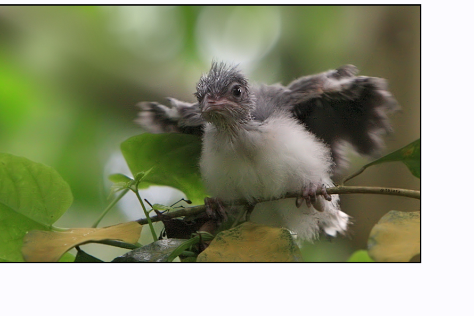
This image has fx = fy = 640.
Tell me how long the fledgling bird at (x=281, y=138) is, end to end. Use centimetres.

9.3 cm

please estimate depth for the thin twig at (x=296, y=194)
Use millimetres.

246 mm

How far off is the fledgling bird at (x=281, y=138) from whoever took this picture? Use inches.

9.5 in

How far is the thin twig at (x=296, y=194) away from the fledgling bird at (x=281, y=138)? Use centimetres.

2.3 cm

